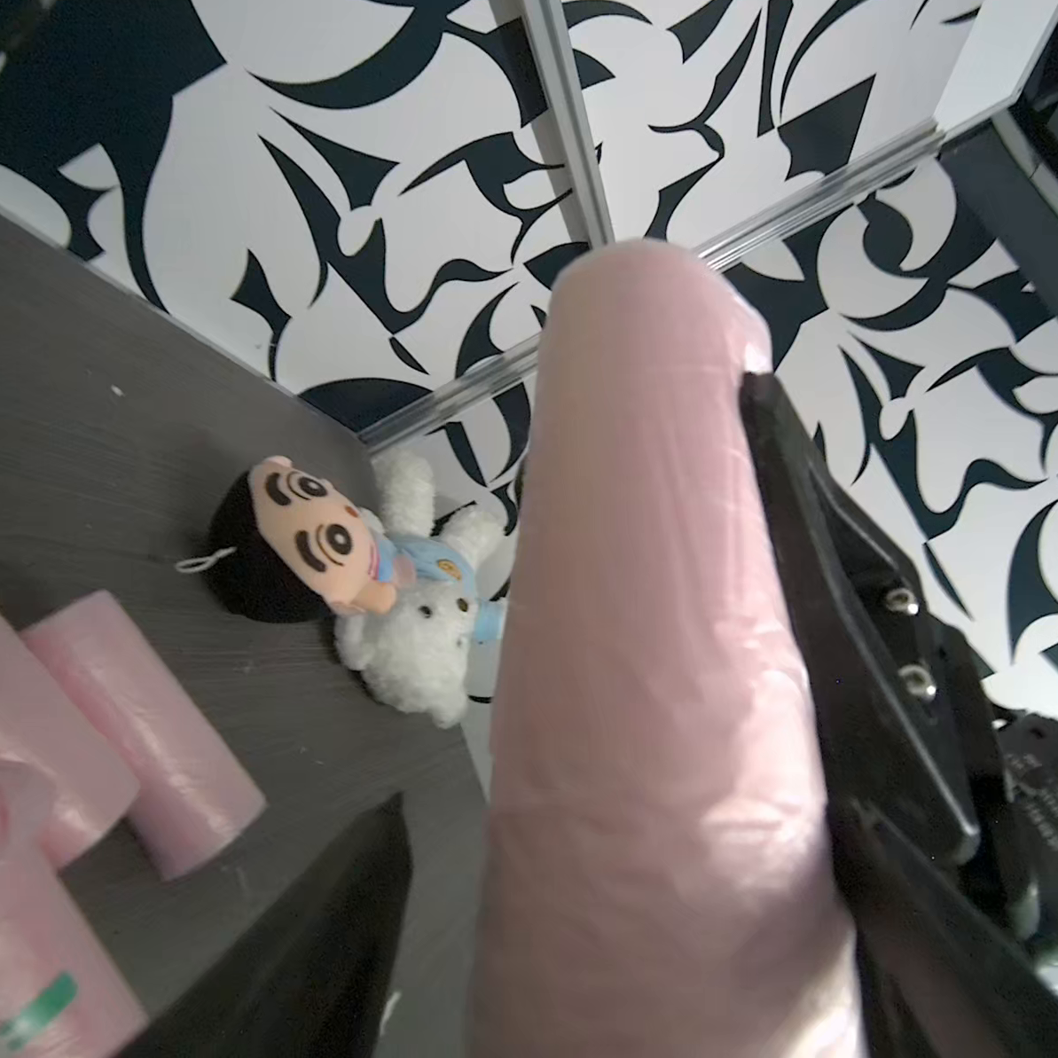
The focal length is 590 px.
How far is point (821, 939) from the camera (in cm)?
7.9
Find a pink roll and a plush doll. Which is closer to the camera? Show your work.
Pink roll: pixel (200, 801), depth ≈ 30.6 cm
Plush doll: pixel (402, 646), depth ≈ 55.8 cm
Compare the depths: 30.6 < 55.8
Closer to the camera: pink roll
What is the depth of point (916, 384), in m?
0.788
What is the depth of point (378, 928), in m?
0.081
